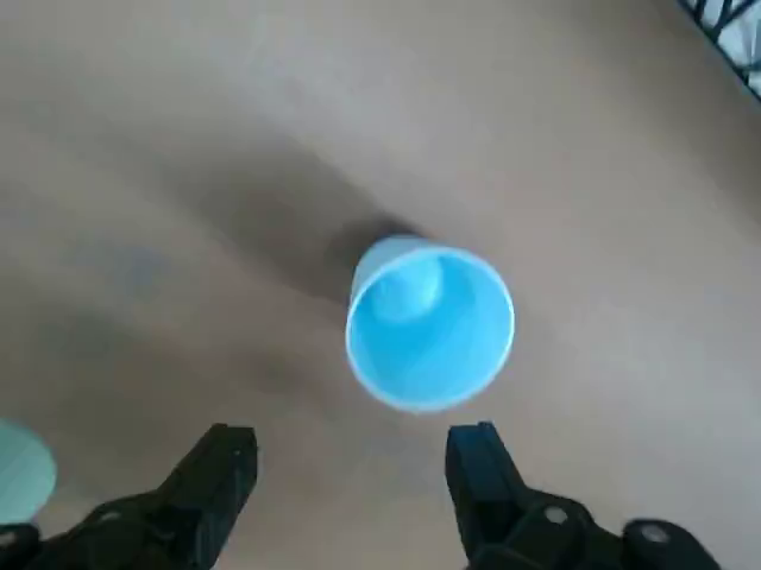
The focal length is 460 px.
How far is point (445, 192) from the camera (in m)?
0.268
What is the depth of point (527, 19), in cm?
24.6
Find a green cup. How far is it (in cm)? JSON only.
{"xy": [18, 475], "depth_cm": 26.9}
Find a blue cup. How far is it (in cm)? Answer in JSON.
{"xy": [432, 323], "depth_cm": 27.0}
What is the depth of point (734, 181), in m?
0.292
